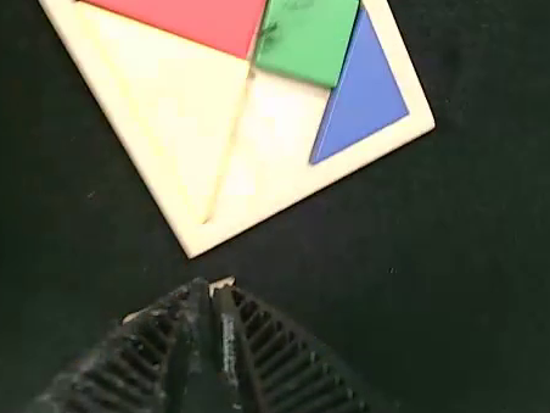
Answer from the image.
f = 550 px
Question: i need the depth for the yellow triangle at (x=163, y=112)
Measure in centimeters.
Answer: 22.5 cm

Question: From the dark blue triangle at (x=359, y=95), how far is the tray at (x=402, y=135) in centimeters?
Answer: 2.8 cm

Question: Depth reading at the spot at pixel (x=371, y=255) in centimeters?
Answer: 26.1 cm

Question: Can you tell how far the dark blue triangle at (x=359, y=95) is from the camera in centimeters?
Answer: 24.5 cm

